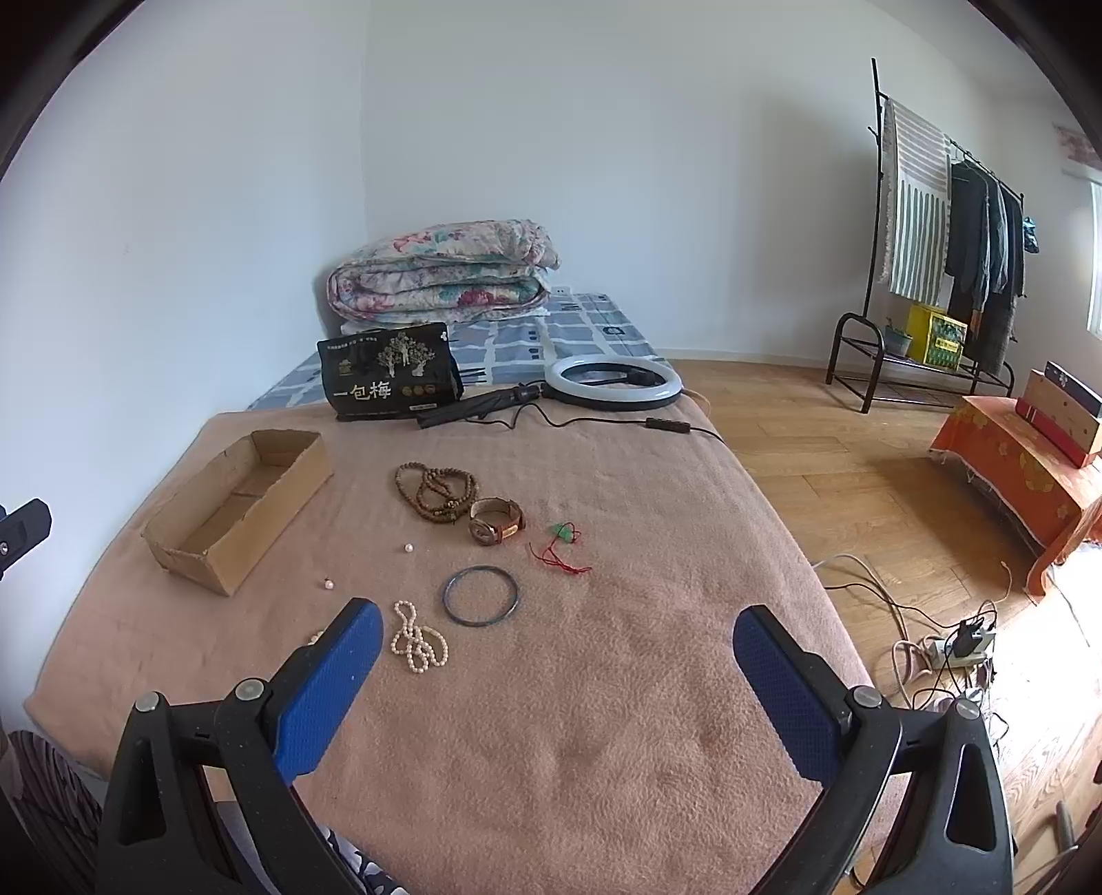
[request] Between the black snack bag near (390, 379) and the watch, which is tinier in actual size?
[reply] watch
[request] If the black snack bag near (390, 379) marks the destination, how far should the watch near (494, 522) travel left/right, up/down and forward/back as the camera sees it? [cm]
[reply] 20.3 to the left, 20.9 up, 18.5 forward
